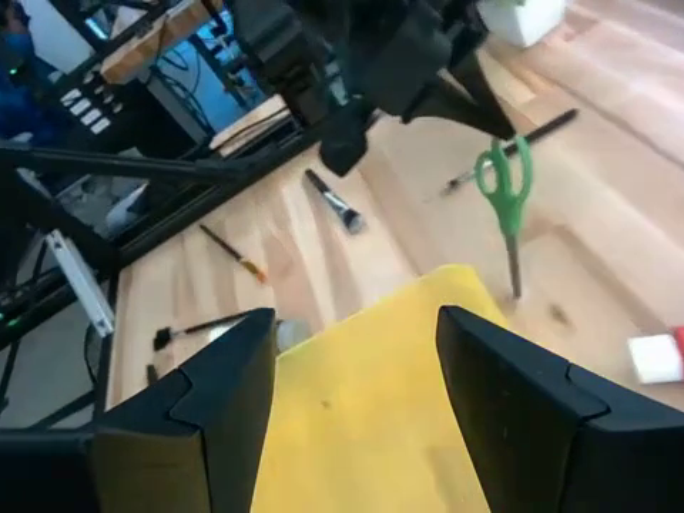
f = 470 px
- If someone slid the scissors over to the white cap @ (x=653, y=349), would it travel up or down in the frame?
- Down.
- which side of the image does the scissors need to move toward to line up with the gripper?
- Left.
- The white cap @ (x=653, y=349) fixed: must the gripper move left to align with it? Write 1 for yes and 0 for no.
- 0
